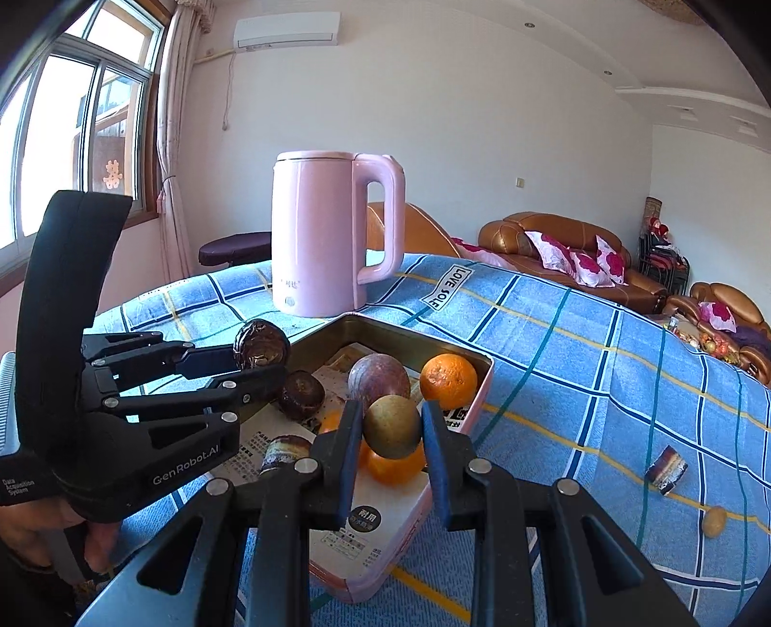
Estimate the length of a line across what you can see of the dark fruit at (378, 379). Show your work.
True size ≈ 4.3 cm
Edges: (348, 389), (405, 371)
Size in the image = √((405 − 348)² + (389 − 371)²) = 60 px
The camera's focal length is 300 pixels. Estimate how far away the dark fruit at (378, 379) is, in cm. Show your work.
Distance = focal length × true size / size in the image = 300 × 4.3 / 60 = 21.5 cm
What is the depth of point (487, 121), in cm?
195.8
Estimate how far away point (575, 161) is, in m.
2.247
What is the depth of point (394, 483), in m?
0.160
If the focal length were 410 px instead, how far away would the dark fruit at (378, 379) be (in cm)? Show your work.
Distance = focal length × true size / size in the image = 410 × 4.3 / 60 = 29.4 cm
